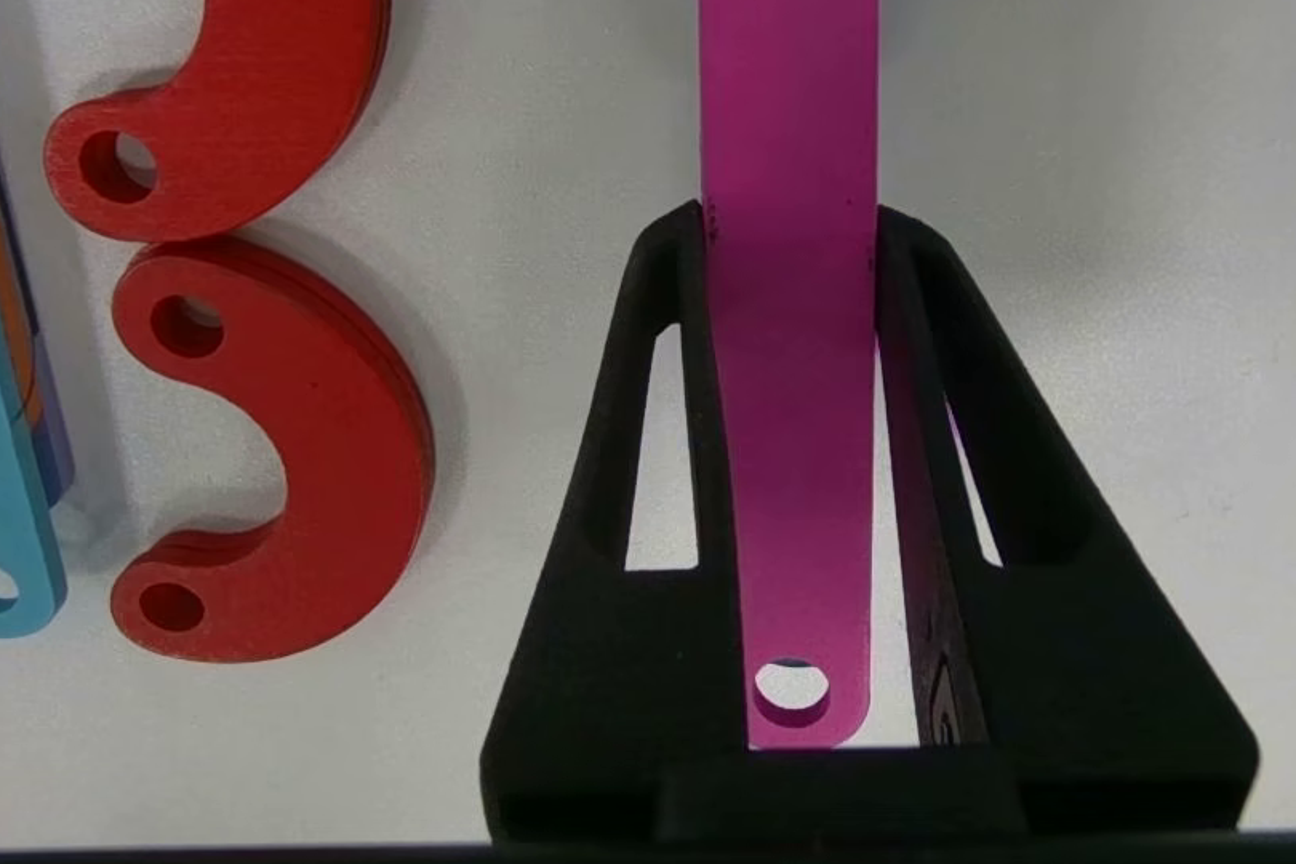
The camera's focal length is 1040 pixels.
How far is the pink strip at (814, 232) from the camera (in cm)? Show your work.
Actual size ≈ 1.9 cm
Opposite edges: (704, 232), (877, 232)
Size in pixels = 877 − 704 = 173 px
Depth = focal length × actual size / size in pixels = 1040 × 1.9 / 173 = 11.4 cm
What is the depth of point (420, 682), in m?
0.176
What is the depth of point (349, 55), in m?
0.126
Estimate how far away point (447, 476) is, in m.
0.160
